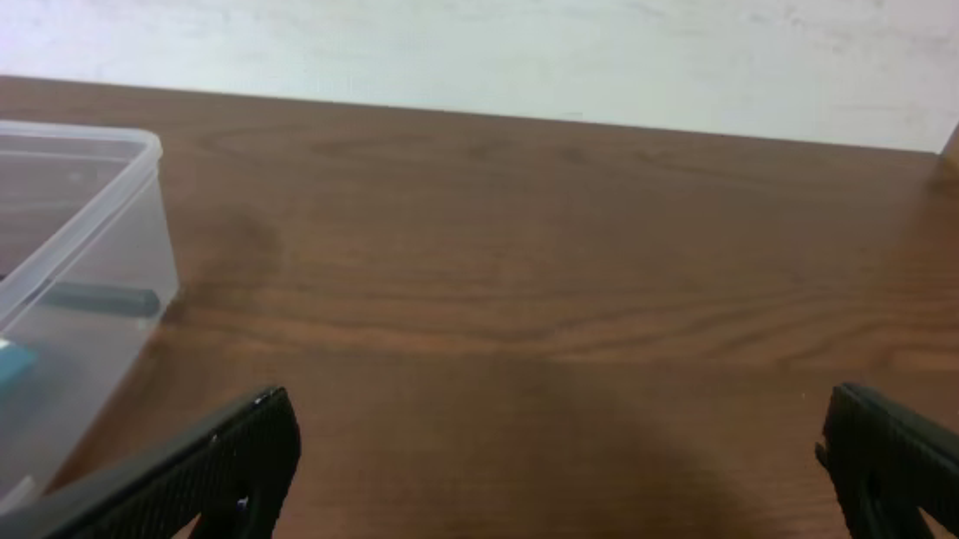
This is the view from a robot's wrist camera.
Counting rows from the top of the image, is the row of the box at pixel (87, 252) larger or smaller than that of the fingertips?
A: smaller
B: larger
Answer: A
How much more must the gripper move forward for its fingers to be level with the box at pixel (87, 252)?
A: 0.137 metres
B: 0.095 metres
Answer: A
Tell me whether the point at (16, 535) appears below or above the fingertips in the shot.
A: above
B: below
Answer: B
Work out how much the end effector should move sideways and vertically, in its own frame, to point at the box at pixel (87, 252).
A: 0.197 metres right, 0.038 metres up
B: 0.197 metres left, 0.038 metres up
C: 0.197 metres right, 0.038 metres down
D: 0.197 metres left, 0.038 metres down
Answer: D
